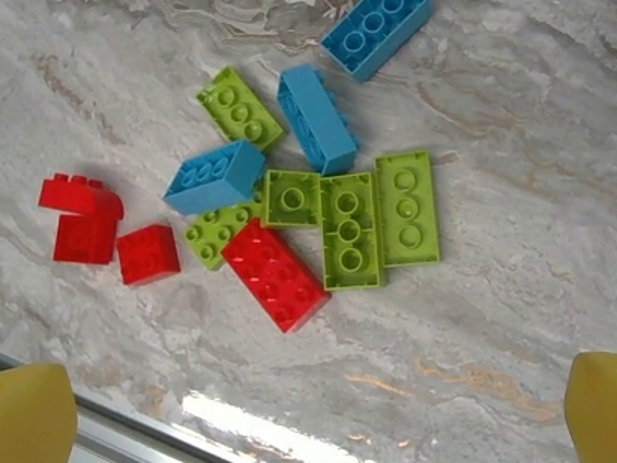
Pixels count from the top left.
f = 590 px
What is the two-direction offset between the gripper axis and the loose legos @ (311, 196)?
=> left by 0.001 m; down by 0.092 m
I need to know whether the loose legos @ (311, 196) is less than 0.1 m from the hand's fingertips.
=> no
